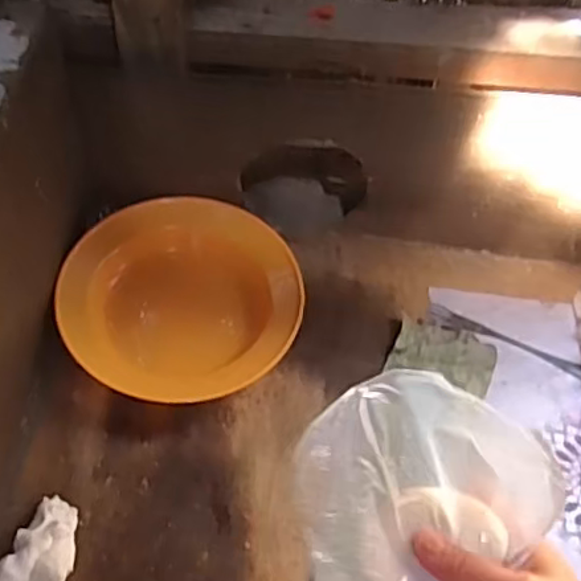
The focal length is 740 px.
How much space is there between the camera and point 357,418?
0.397 m

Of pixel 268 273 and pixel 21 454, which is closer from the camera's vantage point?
pixel 21 454

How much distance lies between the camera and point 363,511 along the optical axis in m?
0.376

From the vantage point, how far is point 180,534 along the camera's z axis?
57.2cm

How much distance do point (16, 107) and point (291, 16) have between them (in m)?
0.308

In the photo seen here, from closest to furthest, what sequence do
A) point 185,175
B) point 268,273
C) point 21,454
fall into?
1. point 21,454
2. point 268,273
3. point 185,175

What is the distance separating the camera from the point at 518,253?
76.7cm

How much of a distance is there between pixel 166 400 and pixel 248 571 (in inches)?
6.15

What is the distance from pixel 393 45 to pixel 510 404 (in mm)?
337

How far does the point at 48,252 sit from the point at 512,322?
1.405 feet

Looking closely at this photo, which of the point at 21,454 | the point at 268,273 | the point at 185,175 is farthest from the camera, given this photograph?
the point at 185,175

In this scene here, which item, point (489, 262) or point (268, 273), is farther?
point (489, 262)

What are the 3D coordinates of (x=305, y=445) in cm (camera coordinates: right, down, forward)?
(0.6, 7.9, 38.1)

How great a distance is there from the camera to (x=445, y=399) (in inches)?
15.55

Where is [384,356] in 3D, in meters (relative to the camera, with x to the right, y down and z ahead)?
(0.081, 0.060, 0.682)

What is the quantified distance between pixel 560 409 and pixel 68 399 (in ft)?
1.377

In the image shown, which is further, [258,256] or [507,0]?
[507,0]

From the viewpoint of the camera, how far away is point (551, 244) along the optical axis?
745mm

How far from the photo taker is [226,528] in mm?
578

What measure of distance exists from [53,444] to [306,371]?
0.755ft

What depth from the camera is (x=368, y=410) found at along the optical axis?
1.324 ft

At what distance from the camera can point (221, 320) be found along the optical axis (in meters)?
0.655

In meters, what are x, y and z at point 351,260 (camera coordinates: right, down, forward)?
(0.057, -0.030, 0.748)
